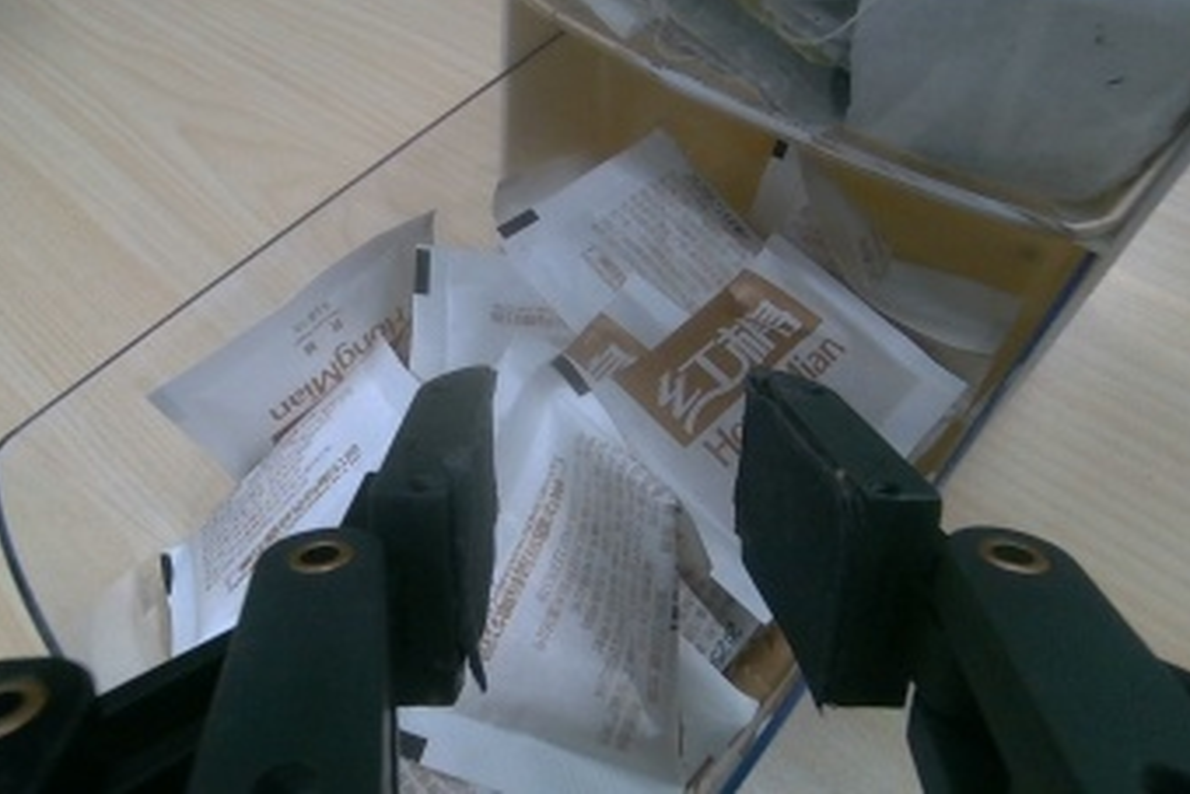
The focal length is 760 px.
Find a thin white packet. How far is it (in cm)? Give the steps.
Pixel: (638, 222)
Edges: (546, 297), (717, 194)
Span in the image = √((717 - 546)² + (297 - 194)²) = 200 px
Actual span ≈ 4.6 cm
Distance = focal length × actual span / span in the image = 760 × 4.6 / 200 = 17.5 cm
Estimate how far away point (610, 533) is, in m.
0.118
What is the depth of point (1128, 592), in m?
0.185
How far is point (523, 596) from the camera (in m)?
0.121
